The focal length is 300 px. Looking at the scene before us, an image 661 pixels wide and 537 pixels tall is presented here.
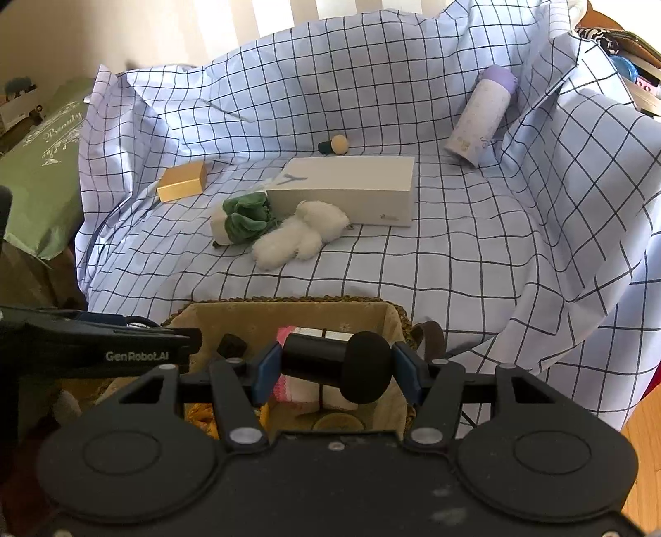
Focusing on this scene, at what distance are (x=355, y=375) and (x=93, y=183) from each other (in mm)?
524

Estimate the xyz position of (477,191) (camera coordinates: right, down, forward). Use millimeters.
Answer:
(183, -105, 368)

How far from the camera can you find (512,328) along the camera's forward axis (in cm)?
22.5

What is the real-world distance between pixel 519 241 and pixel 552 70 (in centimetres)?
23.1

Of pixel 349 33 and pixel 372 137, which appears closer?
pixel 349 33

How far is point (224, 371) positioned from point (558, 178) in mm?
352

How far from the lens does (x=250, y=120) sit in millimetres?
523

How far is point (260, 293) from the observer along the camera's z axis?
0.978 feet

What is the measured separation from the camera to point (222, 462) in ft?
0.153

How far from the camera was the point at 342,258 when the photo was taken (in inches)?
12.06

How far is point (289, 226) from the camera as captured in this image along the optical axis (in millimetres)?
325

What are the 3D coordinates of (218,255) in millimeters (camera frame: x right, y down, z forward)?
(-148, -20, 362)

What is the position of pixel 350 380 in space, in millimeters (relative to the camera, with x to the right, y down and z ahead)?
(5, 44, 120)

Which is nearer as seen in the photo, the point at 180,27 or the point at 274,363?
the point at 274,363

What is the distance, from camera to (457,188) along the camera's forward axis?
391 mm

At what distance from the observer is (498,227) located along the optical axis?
1.006 ft

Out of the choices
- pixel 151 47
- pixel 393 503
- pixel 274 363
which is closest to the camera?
pixel 393 503

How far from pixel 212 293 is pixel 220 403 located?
264 mm

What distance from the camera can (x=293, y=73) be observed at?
467mm

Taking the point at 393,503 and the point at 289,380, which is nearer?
the point at 393,503

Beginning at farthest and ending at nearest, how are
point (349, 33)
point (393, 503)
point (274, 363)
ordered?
point (349, 33), point (274, 363), point (393, 503)

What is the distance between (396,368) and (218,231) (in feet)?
0.971

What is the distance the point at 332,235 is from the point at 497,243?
174 millimetres
